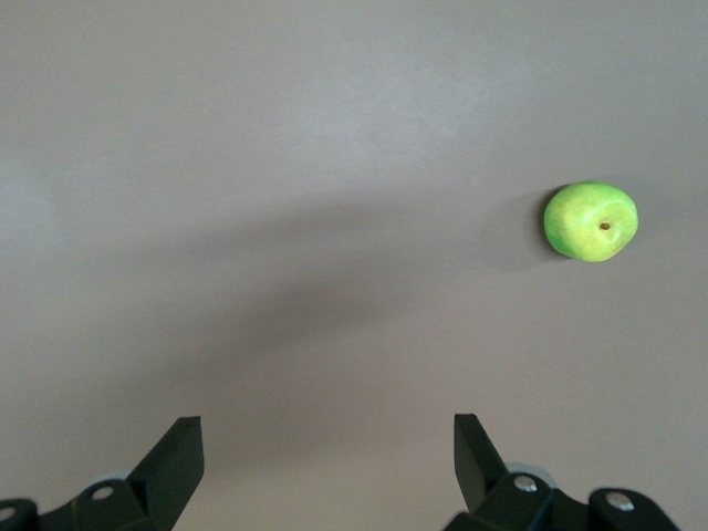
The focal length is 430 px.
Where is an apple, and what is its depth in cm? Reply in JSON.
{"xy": [591, 220], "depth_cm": 40.8}
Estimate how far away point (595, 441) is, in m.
0.539
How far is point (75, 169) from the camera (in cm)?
44.3
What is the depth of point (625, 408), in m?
0.530
